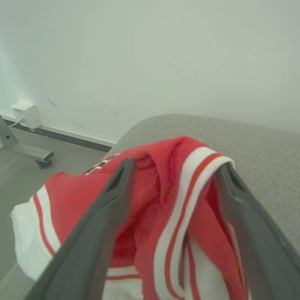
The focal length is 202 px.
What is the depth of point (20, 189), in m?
0.62
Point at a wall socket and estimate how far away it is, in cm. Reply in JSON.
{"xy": [24, 113], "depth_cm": 70.7}
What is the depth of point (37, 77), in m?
0.62
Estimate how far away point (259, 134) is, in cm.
28.4
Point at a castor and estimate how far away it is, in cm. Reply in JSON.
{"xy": [44, 164], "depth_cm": 67.7}
